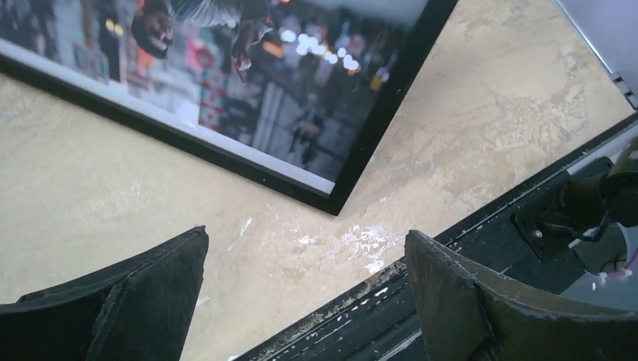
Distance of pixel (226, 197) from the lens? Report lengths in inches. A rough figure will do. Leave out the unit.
15
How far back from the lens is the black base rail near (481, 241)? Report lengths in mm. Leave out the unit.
412
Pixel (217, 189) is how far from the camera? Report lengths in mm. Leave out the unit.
370
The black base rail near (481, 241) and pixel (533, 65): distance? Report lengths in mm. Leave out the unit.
307
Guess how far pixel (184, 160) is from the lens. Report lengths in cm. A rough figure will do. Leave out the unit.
37
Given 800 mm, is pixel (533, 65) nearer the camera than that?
Yes.
